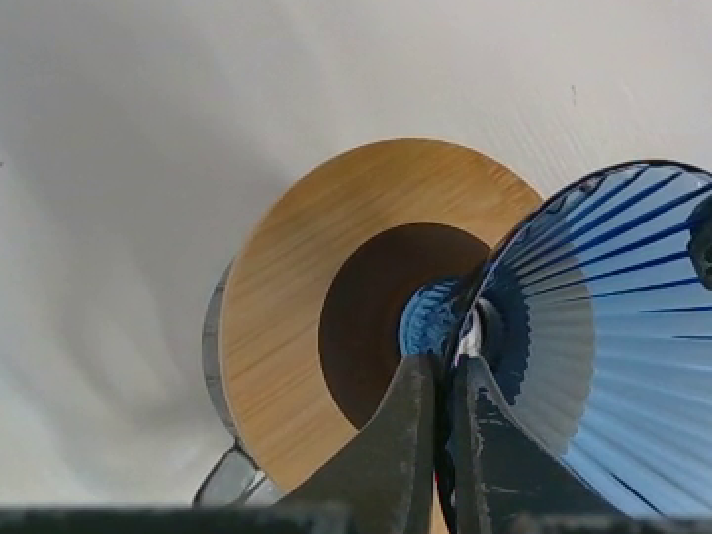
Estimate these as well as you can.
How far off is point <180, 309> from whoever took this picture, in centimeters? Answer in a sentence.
Point <180, 309> sits 31.7 cm from the camera.
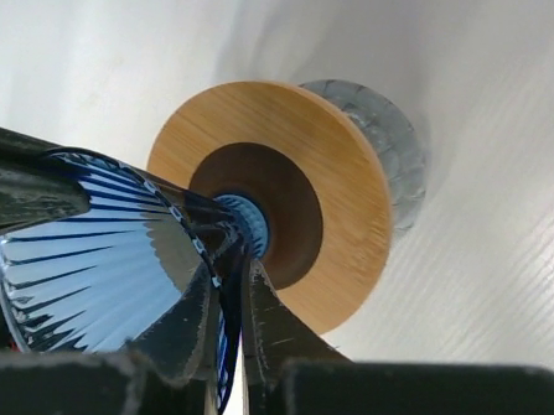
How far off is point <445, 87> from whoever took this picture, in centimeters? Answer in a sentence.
Point <445, 87> sits 27.3 cm from the camera.
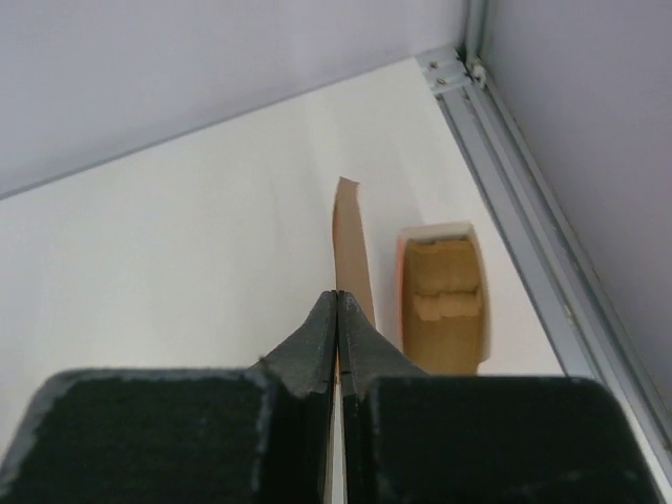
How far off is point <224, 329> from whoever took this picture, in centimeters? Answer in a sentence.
Point <224, 329> sits 43.4 cm from the camera.
